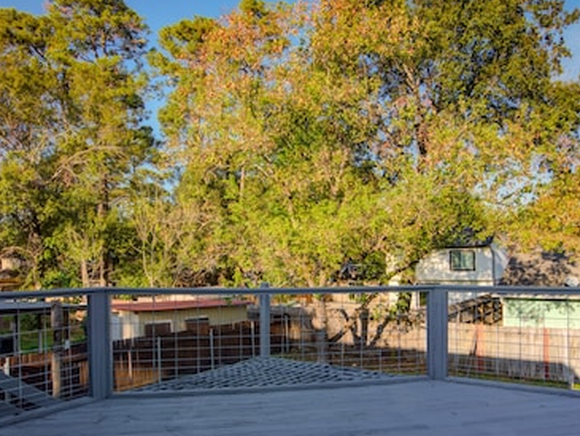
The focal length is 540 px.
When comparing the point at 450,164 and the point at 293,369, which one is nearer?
the point at 293,369

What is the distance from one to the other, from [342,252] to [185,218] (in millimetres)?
5865

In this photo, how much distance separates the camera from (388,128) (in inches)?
568

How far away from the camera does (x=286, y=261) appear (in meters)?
13.6

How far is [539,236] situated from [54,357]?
12458 mm

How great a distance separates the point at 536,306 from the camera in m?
16.1

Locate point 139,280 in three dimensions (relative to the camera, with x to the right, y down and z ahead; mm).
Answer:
(-5084, 2153, 18365)

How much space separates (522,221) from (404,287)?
11137mm

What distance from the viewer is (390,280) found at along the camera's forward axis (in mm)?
14414

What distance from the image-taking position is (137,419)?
138 inches

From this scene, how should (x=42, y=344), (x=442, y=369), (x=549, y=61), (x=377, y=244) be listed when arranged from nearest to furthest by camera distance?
(x=42, y=344)
(x=442, y=369)
(x=377, y=244)
(x=549, y=61)

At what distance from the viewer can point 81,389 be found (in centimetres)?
454

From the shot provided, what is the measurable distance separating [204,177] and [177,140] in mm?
1477

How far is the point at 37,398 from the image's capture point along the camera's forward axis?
379 cm

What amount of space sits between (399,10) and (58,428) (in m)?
14.5

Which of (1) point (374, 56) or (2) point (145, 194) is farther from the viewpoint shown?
(2) point (145, 194)

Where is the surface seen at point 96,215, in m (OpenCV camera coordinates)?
(-6.55, -0.04, 18.66)

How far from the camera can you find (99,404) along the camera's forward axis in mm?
3916

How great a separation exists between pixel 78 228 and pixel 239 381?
598 inches

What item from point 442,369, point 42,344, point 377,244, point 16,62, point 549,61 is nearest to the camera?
point 42,344

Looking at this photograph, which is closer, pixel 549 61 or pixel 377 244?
pixel 377 244

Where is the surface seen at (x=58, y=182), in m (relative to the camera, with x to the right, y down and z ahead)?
(-7.75, -1.15, 18.60)

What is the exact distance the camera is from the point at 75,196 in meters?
18.2
